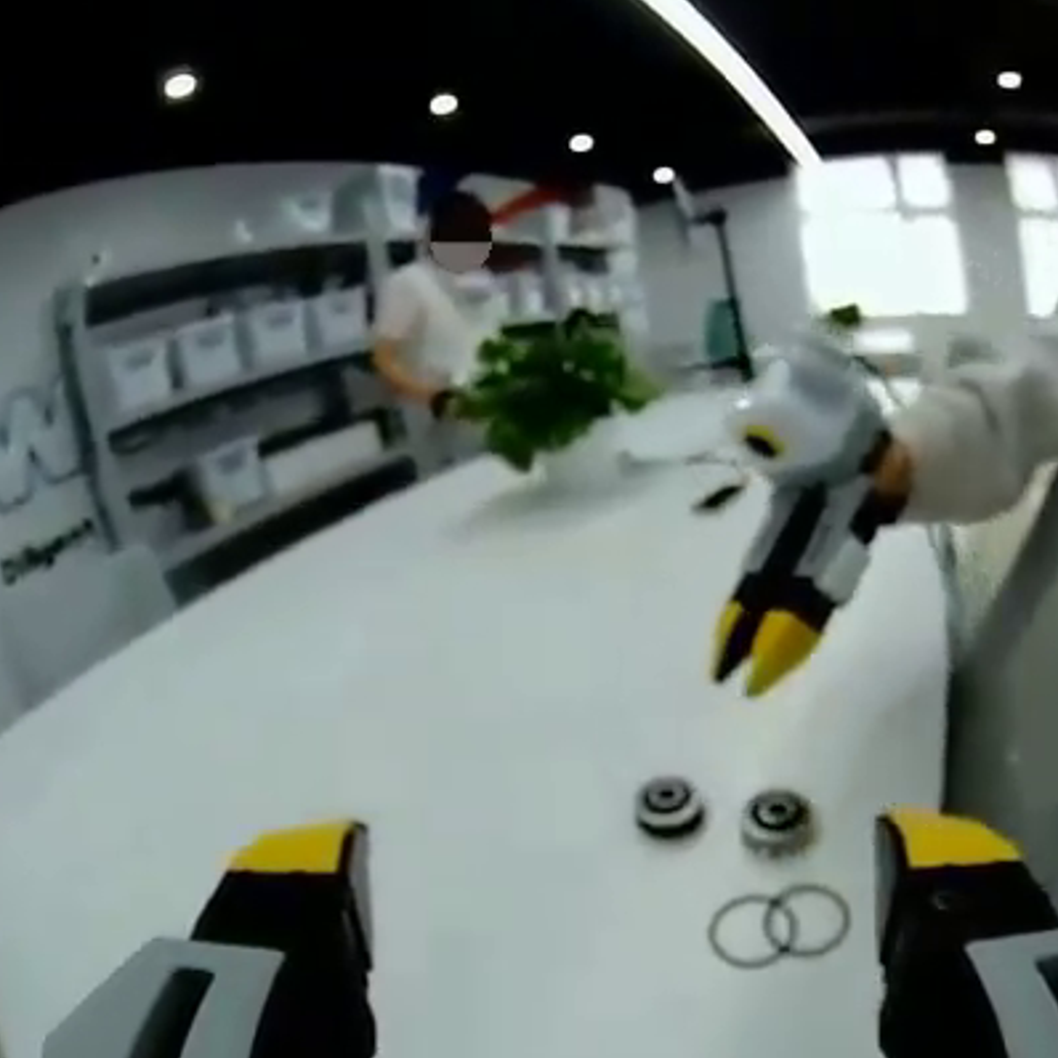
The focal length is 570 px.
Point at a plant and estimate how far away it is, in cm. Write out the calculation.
Location: (554, 376)
Endpoints: (475, 422), (620, 344)
Apparent span = √((620 − 475)² + (422 − 344)²) = 165 px
True span ≈ 28.3 cm
Distance from the camera = focal length × true span / apparent span = 570 × 28.3 / 165 = 97.8 cm
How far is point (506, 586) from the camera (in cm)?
69.6
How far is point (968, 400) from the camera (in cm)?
29.7
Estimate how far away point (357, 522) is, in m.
1.178
